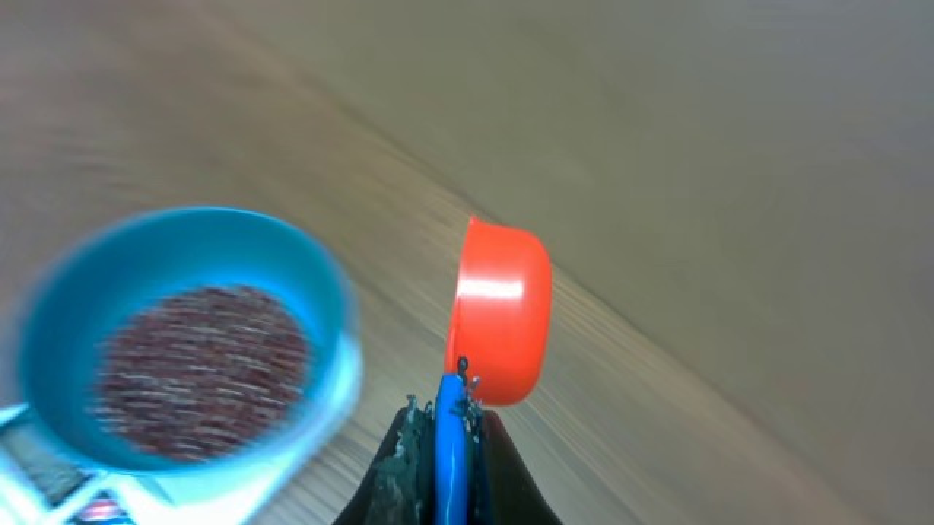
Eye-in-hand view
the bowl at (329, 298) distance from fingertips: 9.5 inches
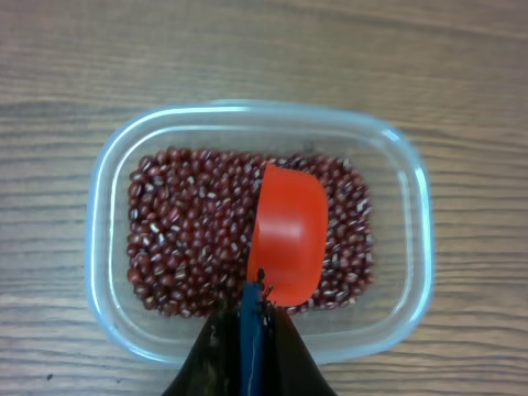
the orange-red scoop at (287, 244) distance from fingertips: 2.1 inches
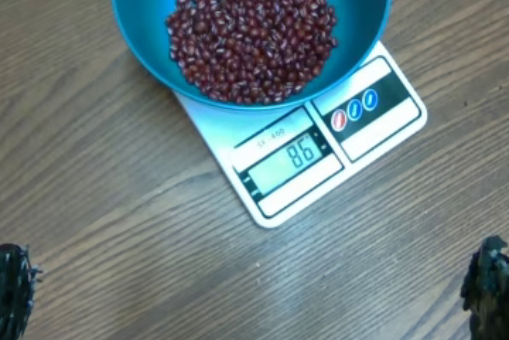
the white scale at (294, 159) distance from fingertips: 9.3 inches
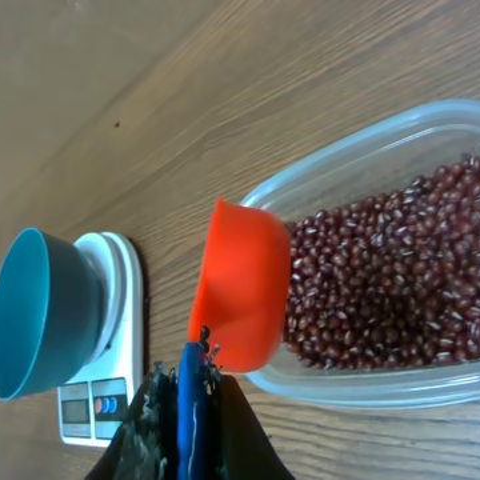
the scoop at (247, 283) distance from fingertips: 2.2 inches
